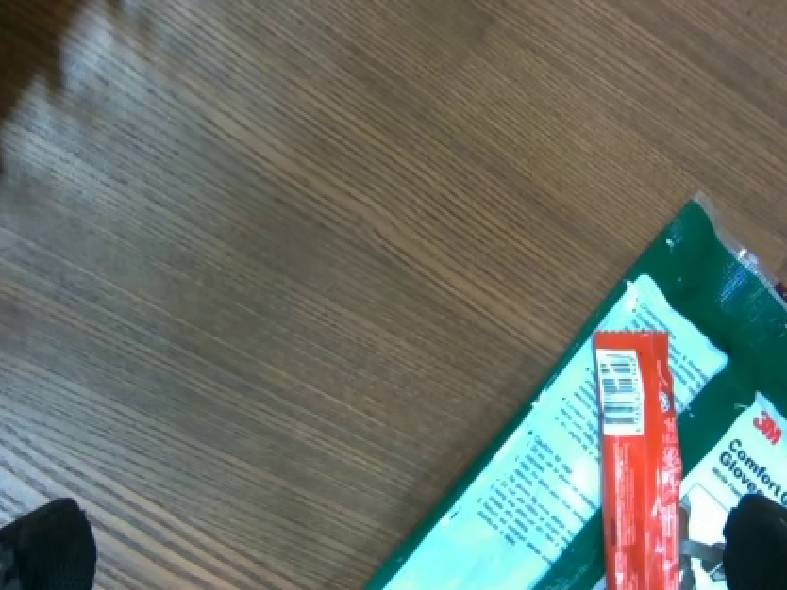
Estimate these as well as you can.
- Which of the package at x=489, y=587 or the red packet at x=640, y=443 would a right-to-left scan of the image pass over first?
[1] the red packet [2] the package
- 1
- If the gripper needs to reach the red packet at x=640, y=443, does it go right or left from the camera's viewpoint?
[1] left [2] right
- 2
